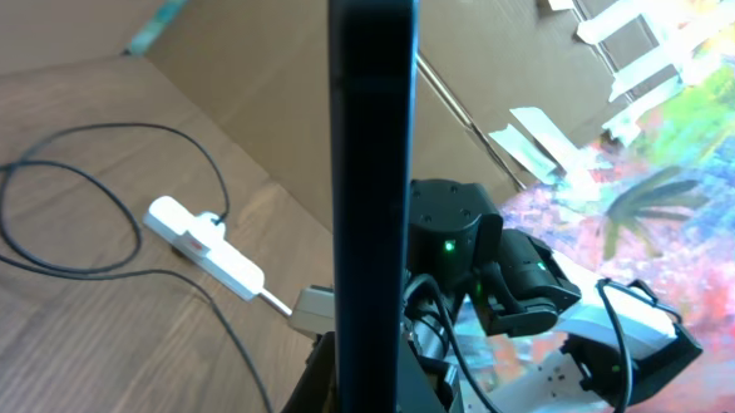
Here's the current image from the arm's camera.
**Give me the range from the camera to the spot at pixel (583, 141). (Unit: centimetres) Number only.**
93.3

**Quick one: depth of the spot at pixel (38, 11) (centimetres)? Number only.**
53.3

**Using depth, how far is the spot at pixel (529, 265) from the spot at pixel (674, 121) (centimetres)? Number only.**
85.2

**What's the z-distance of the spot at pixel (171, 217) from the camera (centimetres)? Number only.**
60.6

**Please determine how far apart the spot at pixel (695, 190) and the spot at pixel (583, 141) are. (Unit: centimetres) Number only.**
32.2

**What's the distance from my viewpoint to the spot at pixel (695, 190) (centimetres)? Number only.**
97.3

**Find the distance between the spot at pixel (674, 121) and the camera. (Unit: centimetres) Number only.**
90.7

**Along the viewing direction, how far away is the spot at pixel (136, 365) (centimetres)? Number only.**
45.5

